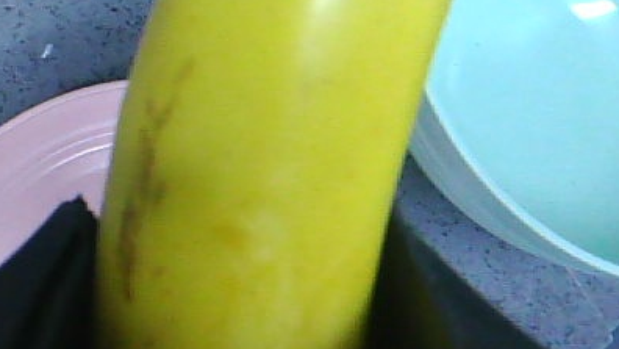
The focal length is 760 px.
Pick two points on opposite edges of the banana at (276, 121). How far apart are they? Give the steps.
Actual size ≈ 3.6 cm
Opposite edges: (130, 87), (403, 151)
Size in pixels = sqrt((403 - 130)^2 + (151 - 87)^2) = 280 px
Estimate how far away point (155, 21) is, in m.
0.097
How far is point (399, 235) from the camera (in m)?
0.106
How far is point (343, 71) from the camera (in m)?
0.089
